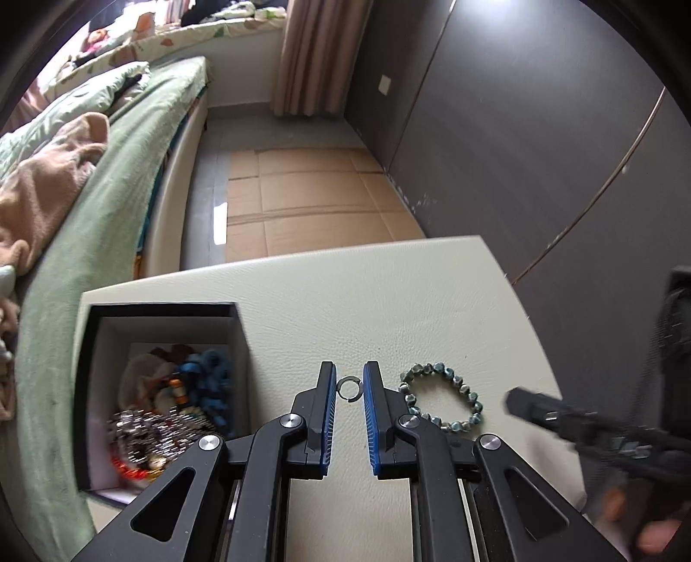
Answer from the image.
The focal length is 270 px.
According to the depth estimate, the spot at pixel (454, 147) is 26.7 inches from the camera.
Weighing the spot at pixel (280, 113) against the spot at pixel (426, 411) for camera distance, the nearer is the spot at pixel (426, 411).
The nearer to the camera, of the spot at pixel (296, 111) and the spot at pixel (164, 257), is the spot at pixel (164, 257).
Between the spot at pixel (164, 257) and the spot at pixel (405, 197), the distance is 34.7 inches.
